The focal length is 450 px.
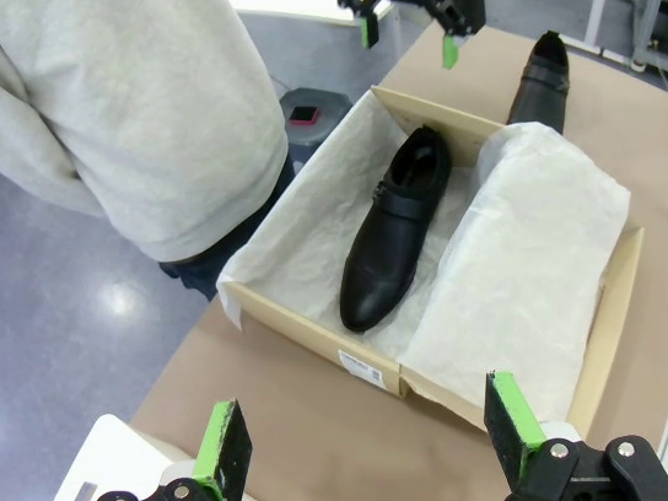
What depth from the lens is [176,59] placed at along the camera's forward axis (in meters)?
0.507

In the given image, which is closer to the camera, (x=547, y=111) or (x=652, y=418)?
(x=652, y=418)

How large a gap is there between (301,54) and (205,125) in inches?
74.70

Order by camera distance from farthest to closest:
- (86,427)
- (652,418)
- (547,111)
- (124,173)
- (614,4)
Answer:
(614,4)
(86,427)
(547,111)
(124,173)
(652,418)

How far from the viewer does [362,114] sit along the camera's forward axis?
577mm

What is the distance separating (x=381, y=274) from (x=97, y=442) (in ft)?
1.185

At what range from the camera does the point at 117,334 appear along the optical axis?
166.9 cm

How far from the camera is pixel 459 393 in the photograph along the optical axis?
1.281 feet

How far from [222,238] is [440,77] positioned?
1.588ft

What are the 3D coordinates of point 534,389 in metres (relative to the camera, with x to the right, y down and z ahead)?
(0.212, 0.149, 0.425)

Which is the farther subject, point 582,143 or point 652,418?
point 582,143

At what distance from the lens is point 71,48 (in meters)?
0.393

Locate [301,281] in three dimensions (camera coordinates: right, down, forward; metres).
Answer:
(-0.043, 0.041, 0.583)

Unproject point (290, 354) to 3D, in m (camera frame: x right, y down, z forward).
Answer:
(-0.054, 0.127, 0.535)

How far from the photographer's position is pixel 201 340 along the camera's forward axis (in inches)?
22.07

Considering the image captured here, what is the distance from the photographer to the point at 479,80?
73.3 centimetres

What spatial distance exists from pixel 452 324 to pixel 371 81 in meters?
1.876

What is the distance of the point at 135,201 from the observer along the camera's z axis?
23.34 inches

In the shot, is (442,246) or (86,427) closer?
(442,246)

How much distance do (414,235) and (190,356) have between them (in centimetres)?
32.4

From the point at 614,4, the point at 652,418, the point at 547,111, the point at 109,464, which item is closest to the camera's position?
the point at 109,464

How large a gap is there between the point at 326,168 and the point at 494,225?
217 mm

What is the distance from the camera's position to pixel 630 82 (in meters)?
0.688
